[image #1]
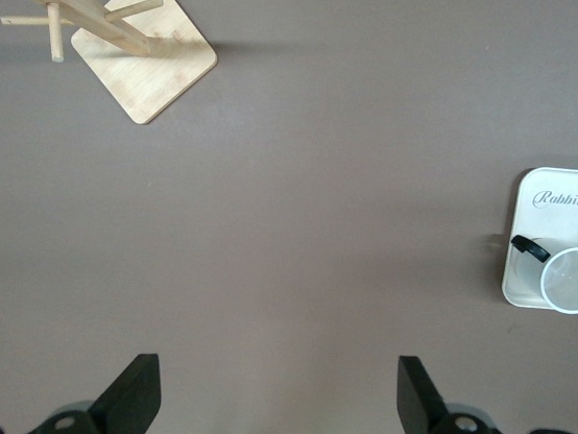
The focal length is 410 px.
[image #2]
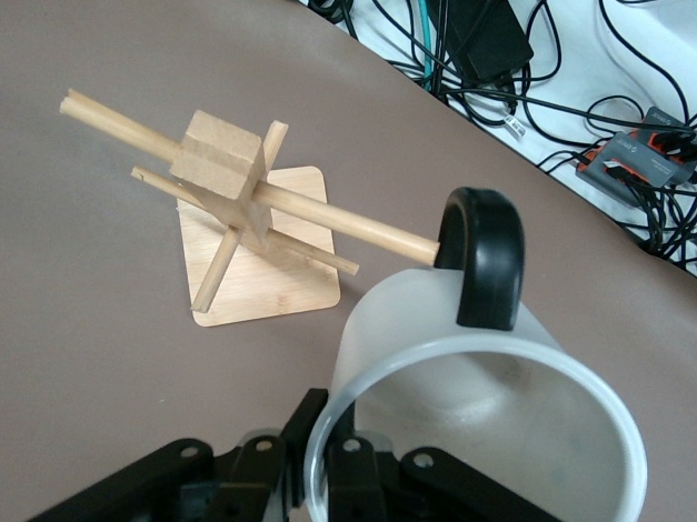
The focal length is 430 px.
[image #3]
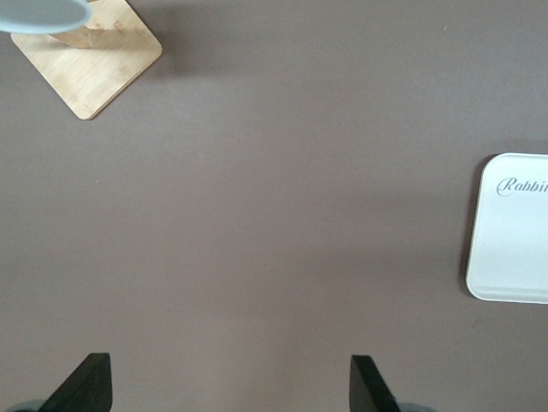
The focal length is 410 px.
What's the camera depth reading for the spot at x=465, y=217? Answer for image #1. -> I'd say 62.0cm.
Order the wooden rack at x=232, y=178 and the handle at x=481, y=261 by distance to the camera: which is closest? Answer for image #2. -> The handle sits closer.
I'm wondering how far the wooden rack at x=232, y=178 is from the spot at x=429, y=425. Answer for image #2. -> I get 13.8cm.
